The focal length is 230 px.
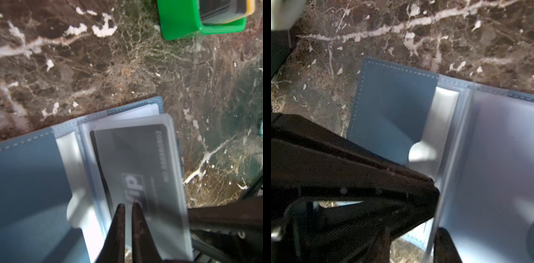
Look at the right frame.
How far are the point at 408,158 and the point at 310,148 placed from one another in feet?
0.23

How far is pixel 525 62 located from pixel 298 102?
0.816 feet

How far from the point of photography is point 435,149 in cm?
14.2

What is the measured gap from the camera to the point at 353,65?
0.694 feet

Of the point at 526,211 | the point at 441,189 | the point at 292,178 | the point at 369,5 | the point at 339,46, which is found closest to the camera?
the point at 292,178

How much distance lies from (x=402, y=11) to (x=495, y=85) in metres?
0.10

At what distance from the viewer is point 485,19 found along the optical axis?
0.13m

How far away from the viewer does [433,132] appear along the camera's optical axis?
0.14 meters

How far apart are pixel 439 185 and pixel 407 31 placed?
109 mm

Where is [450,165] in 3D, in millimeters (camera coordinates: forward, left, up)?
(135, -29, -18)

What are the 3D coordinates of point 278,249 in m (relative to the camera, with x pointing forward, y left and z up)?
(0.086, 0.044, -0.039)

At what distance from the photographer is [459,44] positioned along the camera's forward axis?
0.14 metres

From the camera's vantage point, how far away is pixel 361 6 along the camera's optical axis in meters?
0.21

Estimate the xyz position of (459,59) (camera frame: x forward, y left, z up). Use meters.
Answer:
(0.142, -0.037, 0.044)

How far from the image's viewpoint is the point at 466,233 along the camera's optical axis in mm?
129

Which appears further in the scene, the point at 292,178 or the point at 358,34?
the point at 358,34

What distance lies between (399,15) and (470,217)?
5.75 inches

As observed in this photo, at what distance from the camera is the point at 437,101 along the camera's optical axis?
0.461 feet

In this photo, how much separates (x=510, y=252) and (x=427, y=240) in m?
0.05

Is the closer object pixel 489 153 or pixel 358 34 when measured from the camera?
pixel 489 153

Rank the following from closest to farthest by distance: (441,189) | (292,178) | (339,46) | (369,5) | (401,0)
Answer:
(292,178) < (441,189) < (401,0) < (369,5) < (339,46)

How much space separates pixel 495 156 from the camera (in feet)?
0.39

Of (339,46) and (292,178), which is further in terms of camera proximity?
(339,46)
